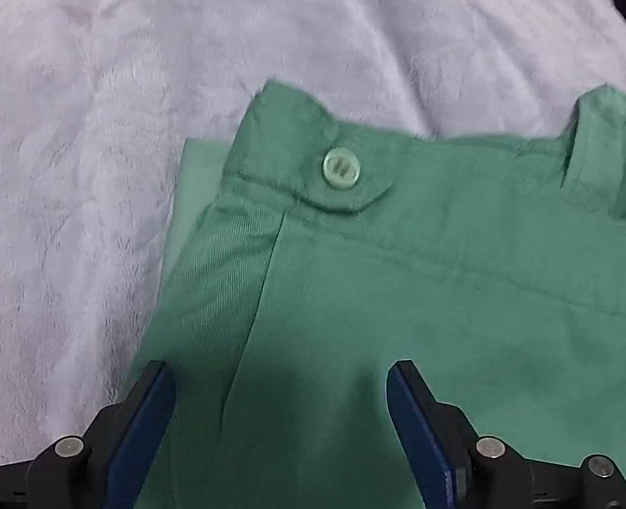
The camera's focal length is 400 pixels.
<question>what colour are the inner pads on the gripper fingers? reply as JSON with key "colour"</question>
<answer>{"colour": "dark blue"}</answer>
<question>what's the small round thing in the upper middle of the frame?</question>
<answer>a button</answer>
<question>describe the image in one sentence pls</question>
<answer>Two black gripper fingers with blue pads are over a folded green garment with a buttoned waistband tab, lying on a pale lilac plush blanket.</answer>
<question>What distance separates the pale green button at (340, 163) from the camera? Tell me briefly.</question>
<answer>Roughly 15.7 cm from the viewpoint.</answer>
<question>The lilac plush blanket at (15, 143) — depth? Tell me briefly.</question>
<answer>Depth: 16.2 cm.</answer>
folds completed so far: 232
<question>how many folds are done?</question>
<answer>232 folds</answer>
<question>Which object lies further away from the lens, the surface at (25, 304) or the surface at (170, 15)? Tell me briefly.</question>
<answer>It would be the surface at (170, 15).</answer>
